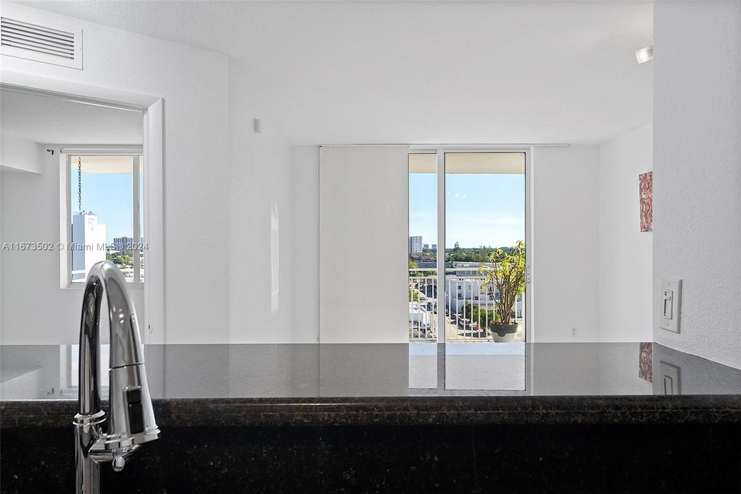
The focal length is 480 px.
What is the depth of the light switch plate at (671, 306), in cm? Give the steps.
Opposite edges: (671, 279), (669, 331)
Real size ≈ 12.9 cm
Apparent size = √((671 - 669)² + (331 - 279)²) = 52 px
Distance from the camera = focal length × real size / apparent size = 480 × 12.9 / 52 = 119.1 cm
